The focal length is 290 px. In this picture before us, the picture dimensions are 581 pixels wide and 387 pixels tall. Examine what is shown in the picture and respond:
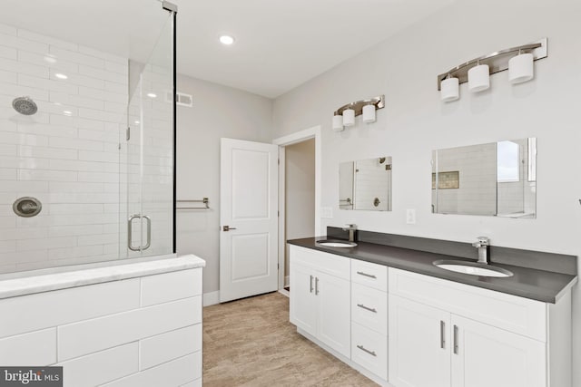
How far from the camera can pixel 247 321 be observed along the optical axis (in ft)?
9.59

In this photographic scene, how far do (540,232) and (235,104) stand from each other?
127 inches

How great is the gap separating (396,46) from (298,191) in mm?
2274

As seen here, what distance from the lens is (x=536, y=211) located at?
5.32 feet

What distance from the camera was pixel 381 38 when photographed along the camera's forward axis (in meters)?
2.48

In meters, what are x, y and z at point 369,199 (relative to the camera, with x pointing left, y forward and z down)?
(-0.72, 2.60, 0.06)

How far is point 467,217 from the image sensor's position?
192 centimetres

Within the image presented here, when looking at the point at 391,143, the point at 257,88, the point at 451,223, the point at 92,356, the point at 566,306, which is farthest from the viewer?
the point at 257,88

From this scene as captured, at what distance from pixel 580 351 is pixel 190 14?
10.5 feet

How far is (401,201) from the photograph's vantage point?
2.34 m

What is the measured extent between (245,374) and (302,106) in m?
2.76

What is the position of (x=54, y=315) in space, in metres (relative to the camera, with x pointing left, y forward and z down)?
(0.82, 1.00, 0.43)

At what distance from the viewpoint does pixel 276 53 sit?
2.76m

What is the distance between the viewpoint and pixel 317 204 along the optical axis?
125 inches

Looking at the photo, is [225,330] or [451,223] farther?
[225,330]

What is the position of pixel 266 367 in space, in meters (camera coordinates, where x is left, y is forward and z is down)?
(0.18, 2.12, 1.29)

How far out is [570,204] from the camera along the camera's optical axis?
1511 mm

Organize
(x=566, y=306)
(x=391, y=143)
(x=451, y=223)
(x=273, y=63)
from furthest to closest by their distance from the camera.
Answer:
1. (x=273, y=63)
2. (x=391, y=143)
3. (x=451, y=223)
4. (x=566, y=306)

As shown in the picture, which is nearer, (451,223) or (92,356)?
(92,356)

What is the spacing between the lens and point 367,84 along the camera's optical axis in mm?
2650

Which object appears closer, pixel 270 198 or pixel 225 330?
pixel 225 330

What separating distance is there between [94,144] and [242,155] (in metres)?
2.08

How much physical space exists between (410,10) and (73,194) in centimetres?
247
